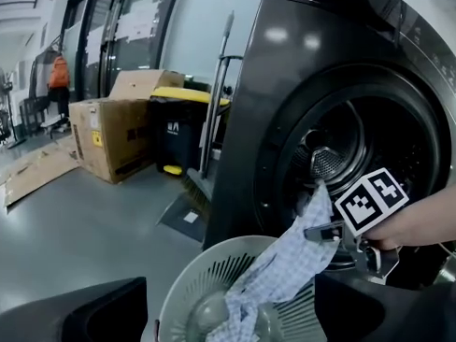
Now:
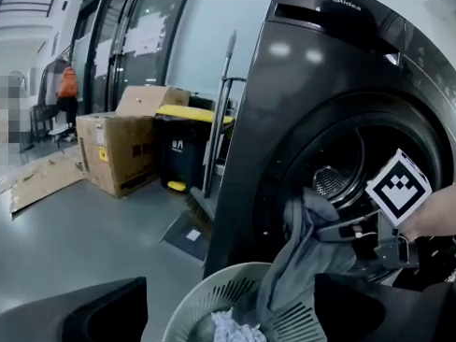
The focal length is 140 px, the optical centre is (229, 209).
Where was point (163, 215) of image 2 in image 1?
[160, 199]
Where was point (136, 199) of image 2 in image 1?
[132, 184]
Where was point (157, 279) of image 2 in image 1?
[155, 262]
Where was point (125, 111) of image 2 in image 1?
[119, 95]
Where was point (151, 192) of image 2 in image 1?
[147, 176]
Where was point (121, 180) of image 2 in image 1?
[116, 165]
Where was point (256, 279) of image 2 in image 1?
[256, 255]
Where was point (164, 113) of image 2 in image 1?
[159, 95]
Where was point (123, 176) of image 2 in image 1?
[118, 160]
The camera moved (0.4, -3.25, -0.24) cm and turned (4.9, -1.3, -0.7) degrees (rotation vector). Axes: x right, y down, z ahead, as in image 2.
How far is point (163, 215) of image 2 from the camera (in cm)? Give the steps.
Same point in image 1: (160, 199)
Lens distortion: small
Without the rotation = (160, 199) rotated by (-4.9, 1.3, 0.7) degrees = (164, 210)
Shift in y = 210 - 215 = -5 px, too small to triangulate
Depth by eye ≈ 75.3 cm
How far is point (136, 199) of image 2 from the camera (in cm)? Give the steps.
Same point in image 1: (132, 184)
Lens distortion: too large to triangulate
Depth by eye ≈ 79.8 cm
